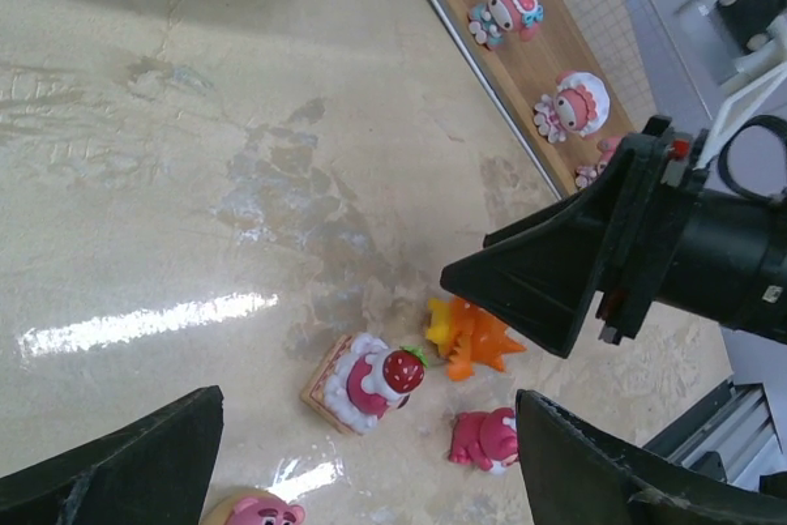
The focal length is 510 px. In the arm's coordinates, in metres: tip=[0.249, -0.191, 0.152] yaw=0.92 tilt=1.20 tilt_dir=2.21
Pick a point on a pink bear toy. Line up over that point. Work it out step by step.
Pink bear toy: pixel (483, 436)
Where the gripper would land: (216, 425)
Error right in the image ≈ 0.159 m
Error up in the image ≈ -0.003 m
Image right, in the arm's axes = (cos(yaw), sin(yaw)) = (cos(0.92), sin(0.92)) = (0.606, 0.796)
Image up, in the arm's axes = (-sin(yaw), cos(yaw)) = (-0.796, 0.606)
Move = error right × image right + error up × image up = 0.159 × (0.606, 0.796) + (-0.003) × (-0.796, 0.606) = (0.099, 0.125) m
New position = tip + move = (0.249, -0.191) + (0.099, 0.125) = (0.348, -0.066) m
Distance to move = √(0.099² + 0.125²) = 0.159 m
Lined up to begin with (within 0.02 m)? 0.159 ≥ 0.02, so no
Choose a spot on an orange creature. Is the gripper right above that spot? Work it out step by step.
Orange creature: pixel (469, 336)
Where the gripper would land: (216, 425)
Error right in the image ≈ 0.151 m
Error up in the image ≈ 0.061 m
Image right, in the arm's axes = (cos(yaw), sin(yaw)) = (cos(0.92), sin(0.92)) = (0.606, 0.796)
Image up, in the arm's axes = (-sin(yaw), cos(yaw)) = (-0.796, 0.606)
Move = error right × image right + error up × image up = 0.151 × (0.606, 0.796) + 0.061 × (-0.796, 0.606) = (0.043, 0.157) m
New position = tip + move = (0.249, -0.191) + (0.043, 0.157) = (0.292, -0.034) m
Distance to move = √(0.043² + 0.157²) = 0.163 m
Lined up (within 0.02 m)? 0.163 ≥ 0.02, so no
